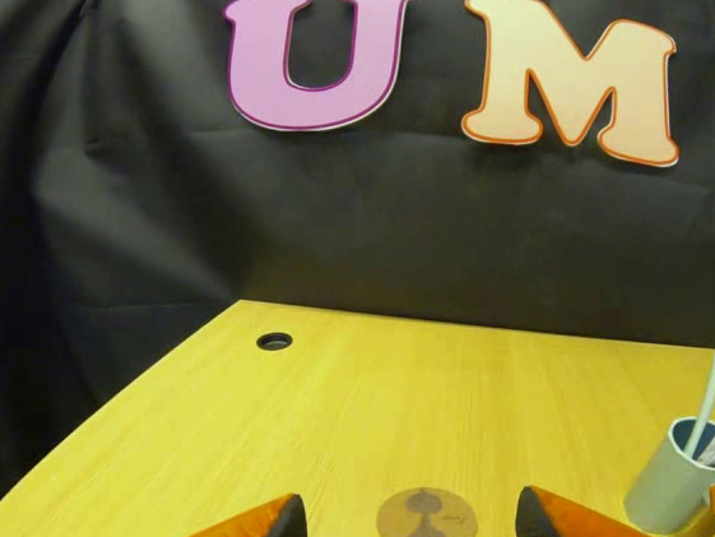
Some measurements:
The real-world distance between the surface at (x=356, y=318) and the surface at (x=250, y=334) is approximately 17.6 cm.
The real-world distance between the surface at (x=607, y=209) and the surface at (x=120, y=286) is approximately 83.3 cm.
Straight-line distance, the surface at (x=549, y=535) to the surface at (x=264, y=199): 63.3 cm.
